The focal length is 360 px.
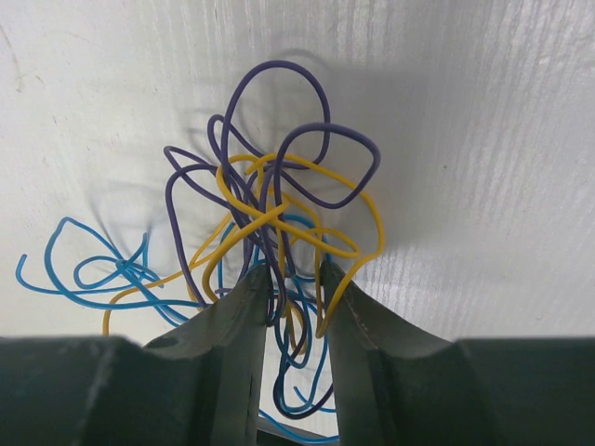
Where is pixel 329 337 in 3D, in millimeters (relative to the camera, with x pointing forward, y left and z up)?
(120, -10, -36)

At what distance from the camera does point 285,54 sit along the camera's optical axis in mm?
105

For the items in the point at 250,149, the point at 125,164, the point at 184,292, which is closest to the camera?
the point at 250,149

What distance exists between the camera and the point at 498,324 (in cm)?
13.6

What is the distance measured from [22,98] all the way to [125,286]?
99mm

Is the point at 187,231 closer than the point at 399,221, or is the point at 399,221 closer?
the point at 399,221

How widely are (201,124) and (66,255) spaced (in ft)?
0.420

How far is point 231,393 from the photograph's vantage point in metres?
0.065

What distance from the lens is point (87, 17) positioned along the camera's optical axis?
117 mm

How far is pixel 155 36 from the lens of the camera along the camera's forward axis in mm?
114

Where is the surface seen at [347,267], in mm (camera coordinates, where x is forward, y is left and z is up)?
(142, -19, -15)

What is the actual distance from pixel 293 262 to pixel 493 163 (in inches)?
3.01

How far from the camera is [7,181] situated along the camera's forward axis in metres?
0.177

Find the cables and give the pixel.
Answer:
(271, 216)

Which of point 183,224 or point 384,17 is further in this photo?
point 183,224

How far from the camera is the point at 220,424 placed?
6.4cm

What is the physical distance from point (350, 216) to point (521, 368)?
0.323 ft

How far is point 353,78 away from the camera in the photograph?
10.4cm
